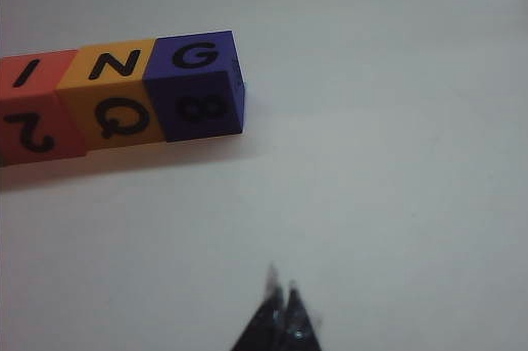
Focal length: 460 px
I need to move sideways to line up with the red block near 34,127, and the move is 7.1 inches to the left.
The forward offset of the red block near 34,127 from the gripper's fingertips along the approach axis is 7.3 inches.
